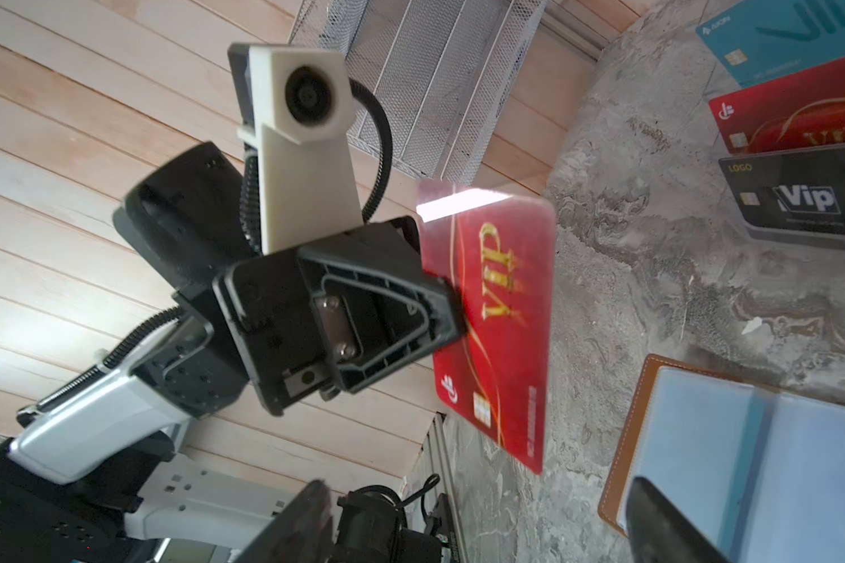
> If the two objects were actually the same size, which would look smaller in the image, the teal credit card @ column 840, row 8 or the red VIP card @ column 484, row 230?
The teal credit card.
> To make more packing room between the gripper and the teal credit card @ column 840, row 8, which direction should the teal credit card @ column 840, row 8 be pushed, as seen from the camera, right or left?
Right.
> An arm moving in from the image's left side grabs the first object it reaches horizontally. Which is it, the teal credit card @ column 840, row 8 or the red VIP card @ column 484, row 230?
The red VIP card.
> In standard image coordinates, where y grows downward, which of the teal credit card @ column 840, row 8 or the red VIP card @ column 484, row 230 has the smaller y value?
The teal credit card.
